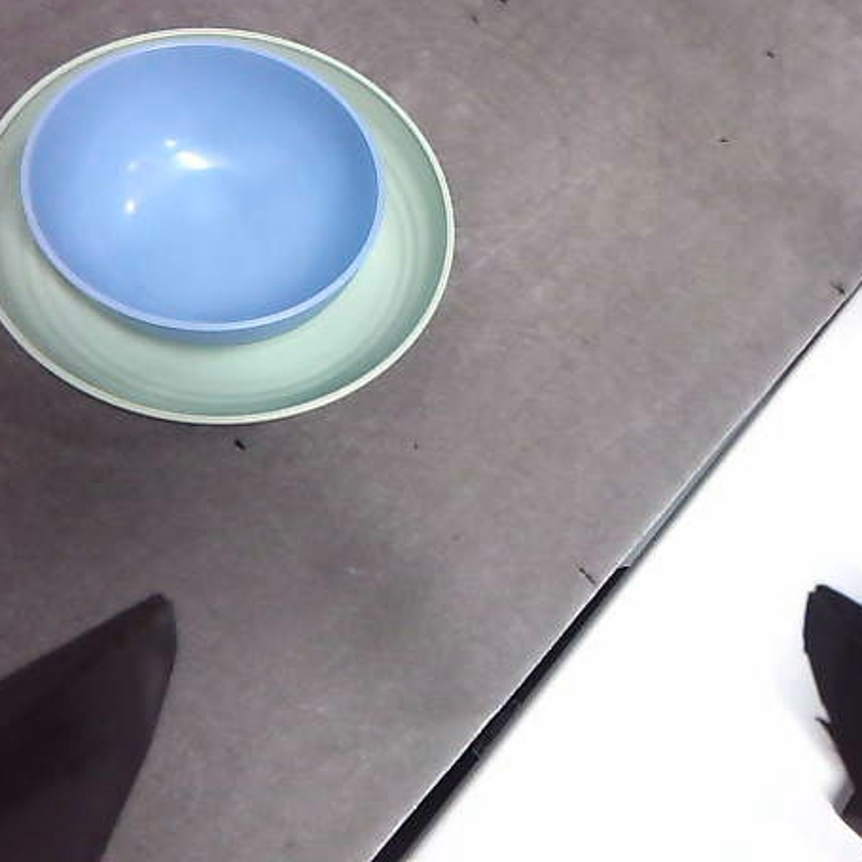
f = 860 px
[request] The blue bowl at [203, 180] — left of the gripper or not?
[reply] Yes.
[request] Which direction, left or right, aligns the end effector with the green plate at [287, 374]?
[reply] Looks like left.
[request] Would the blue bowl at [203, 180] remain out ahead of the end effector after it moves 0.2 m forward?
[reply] Yes.
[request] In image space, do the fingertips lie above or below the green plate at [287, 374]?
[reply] In the picture, the fingertips are below the green plate at [287, 374].
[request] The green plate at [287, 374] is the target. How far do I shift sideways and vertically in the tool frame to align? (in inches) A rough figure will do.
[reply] Shift 4 in left and 2 in down.
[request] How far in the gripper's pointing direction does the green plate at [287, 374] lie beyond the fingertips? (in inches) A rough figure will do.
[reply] About 10 in.
